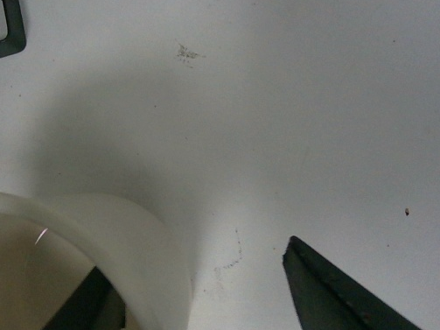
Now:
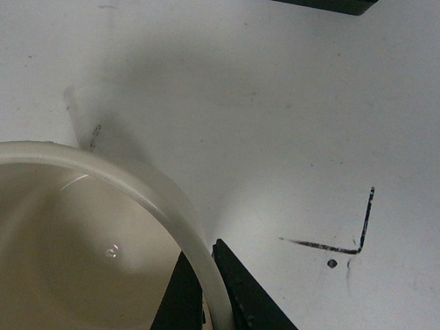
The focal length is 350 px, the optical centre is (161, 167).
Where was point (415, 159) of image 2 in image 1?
[123, 167]
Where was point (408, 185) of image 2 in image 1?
[126, 195]
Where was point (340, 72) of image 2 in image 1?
[24, 114]
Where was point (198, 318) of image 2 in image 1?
on the gripper
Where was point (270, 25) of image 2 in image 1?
out of view
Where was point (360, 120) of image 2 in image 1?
[59, 151]
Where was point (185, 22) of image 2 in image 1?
out of view
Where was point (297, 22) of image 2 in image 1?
out of view
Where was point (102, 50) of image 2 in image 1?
out of view
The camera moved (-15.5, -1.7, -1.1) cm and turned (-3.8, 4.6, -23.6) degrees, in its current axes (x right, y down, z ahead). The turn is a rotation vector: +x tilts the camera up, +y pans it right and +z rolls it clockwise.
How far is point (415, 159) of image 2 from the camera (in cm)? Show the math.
In image 1: (123, 167)
Lens distortion: small
Without the rotation = (123, 167) rotated by (3.8, -4.6, 23.6) degrees = (103, 123)
Shift in x = 103 - 415 = -312 px
Pixels from centre = 103 - 161 = -58 px
Depth = (focal length × move right - pixels from centre × move ahead) / shift = (350 × (-15.5) - (-58) × (-1.1)) / (-312) = (-5425 - 63.8) / (-312) = -5488.8 / (-312) = 17.6 cm
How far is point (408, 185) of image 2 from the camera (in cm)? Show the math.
In image 1: (126, 195)
Lens distortion: small
Without the rotation = (126, 195) rotated by (3.8, -4.6, 23.6) degrees = (95, 150)
Shift in x = 95 - 408 = -313 px
Pixels from centre = 95 - 161 = -66 px
Depth = (focal length × move right - pixels from centre × move ahead) / shift = (350 × (-15.5) - (-66) × (-1.1)) / (-313) = (-5425 - 72.6) / (-313) = -5497.6 / (-313) = 17.6 cm
